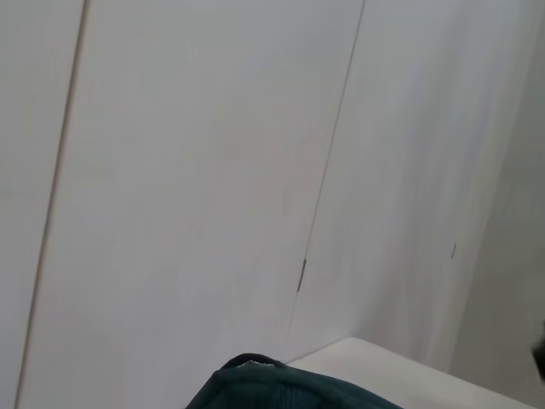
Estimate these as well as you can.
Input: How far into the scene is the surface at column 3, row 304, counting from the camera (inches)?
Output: It's 13.2 inches away.
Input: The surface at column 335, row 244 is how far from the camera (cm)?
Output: Estimated at 72.3 centimeters.
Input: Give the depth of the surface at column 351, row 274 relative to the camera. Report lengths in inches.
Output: I'd say 31.4 inches.
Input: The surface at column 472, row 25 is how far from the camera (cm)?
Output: About 98.4 centimeters from the camera.
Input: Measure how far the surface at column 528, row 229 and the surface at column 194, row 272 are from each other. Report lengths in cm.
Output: My estimate is 128.2 centimeters.
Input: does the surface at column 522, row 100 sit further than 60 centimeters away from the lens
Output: Yes
